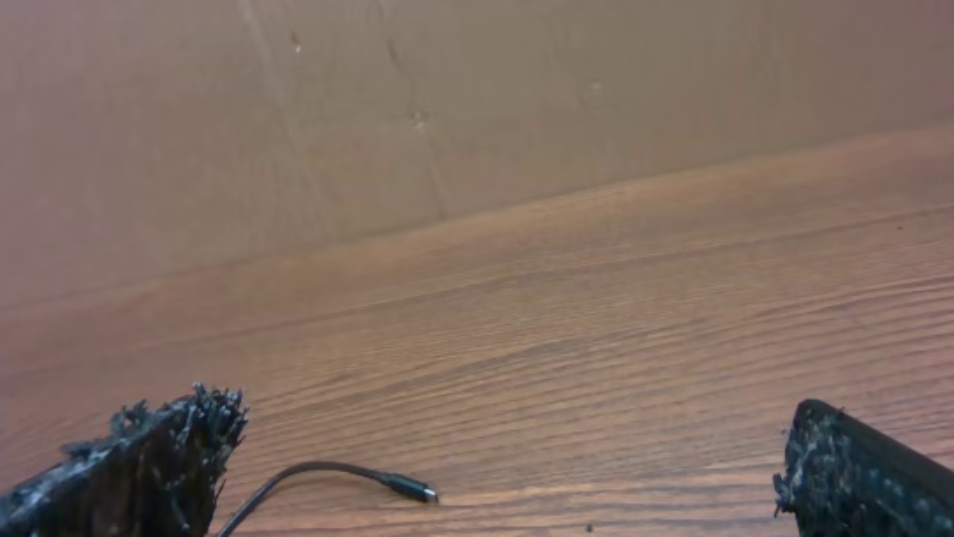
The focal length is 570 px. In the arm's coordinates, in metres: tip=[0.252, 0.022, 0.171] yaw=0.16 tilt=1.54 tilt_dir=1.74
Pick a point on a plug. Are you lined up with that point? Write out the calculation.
Plug: pixel (416, 492)
Spot straight below the gripper: below the image
Offset right in the image ≈ -0.102 m
Offset up in the image ≈ 0.144 m
Image right, in the arm's axes = (cos(yaw), sin(yaw)) = (cos(0.16), sin(0.16)) = (0.987, 0.159)
Image up, in the arm's axes = (-sin(yaw), cos(yaw)) = (-0.159, 0.987)
Move = offset right × image right + offset up × image up = -0.102 × (0.987, 0.159) + 0.144 × (-0.159, 0.987) = (-0.124, 0.126) m
Target = tip + move = (0.252, 0.022) + (-0.124, 0.126) = (0.128, 0.148) m
Distance to move = √((-0.124)² + 0.126²) = 0.177 m
Lined up (within 0.02 m)? 0.177 ≥ 0.02, so no
